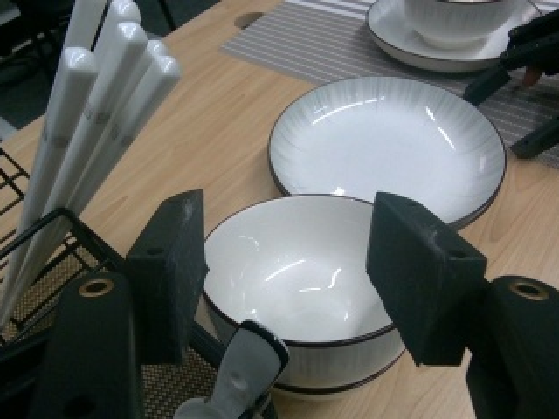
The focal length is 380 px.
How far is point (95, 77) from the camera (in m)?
0.093
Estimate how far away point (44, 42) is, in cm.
184.5
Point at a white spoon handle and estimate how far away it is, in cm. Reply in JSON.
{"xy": [247, 367], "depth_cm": 11.0}
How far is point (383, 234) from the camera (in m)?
0.098
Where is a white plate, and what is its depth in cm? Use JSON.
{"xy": [388, 138], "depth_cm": 34.2}
